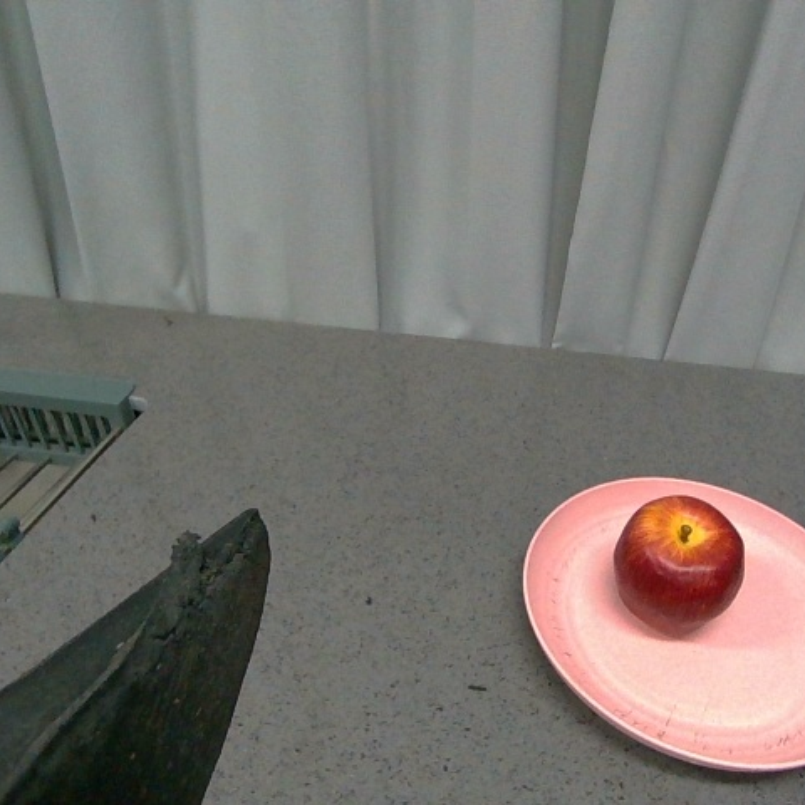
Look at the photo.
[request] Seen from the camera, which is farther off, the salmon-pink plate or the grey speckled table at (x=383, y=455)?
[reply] The grey speckled table.
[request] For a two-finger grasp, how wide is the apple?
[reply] 74 mm.
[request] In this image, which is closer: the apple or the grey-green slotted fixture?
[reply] The apple.
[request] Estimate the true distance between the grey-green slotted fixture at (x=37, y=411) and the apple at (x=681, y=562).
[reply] 611 mm.
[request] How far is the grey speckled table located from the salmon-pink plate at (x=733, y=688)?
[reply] 324 mm.
